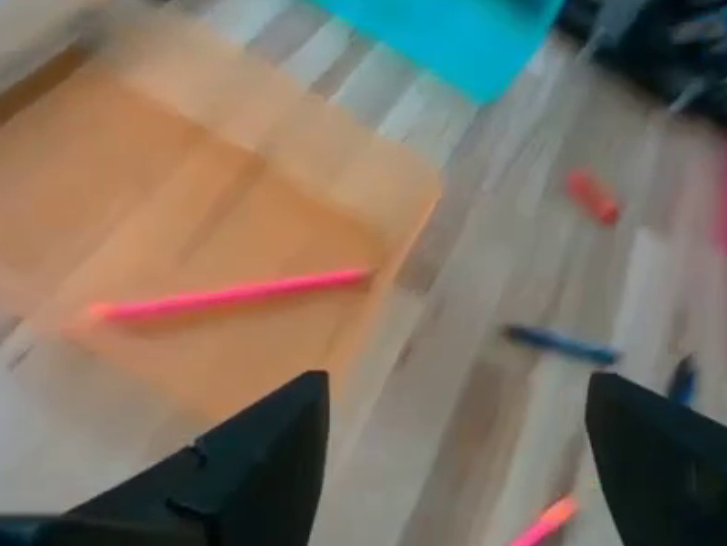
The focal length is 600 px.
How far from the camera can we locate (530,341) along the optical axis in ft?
1.299

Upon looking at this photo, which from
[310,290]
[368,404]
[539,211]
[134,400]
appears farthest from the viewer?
[539,211]

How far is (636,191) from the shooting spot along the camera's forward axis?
0.512 meters

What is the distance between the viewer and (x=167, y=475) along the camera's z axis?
0.068 meters

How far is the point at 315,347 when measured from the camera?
0.355 metres

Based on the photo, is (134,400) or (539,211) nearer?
(134,400)

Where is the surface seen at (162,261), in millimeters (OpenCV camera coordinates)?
(-117, -7, 359)

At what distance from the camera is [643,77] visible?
23.62 inches

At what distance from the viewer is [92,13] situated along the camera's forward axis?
0.386 meters

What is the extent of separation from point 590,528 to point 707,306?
0.754 feet

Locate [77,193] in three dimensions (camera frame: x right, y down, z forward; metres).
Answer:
(-0.168, -0.047, 0.368)

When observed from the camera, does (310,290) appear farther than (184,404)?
Yes

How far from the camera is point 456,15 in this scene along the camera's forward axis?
18.66 inches

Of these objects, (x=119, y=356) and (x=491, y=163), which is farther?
(x=491, y=163)

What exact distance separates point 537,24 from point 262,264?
0.325 metres

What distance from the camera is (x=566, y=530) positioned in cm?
33.2

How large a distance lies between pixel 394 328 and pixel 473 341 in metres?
0.054

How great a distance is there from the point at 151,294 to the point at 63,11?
0.177 metres

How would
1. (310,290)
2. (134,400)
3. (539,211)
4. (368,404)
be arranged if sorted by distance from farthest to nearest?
(539,211) > (310,290) > (368,404) > (134,400)

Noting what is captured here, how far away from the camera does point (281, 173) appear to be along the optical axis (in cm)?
41.7

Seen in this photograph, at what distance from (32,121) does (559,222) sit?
1.219 feet

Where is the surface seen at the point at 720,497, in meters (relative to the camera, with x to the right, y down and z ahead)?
(0.041, 0.026, 0.064)

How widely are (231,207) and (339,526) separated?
0.678 feet
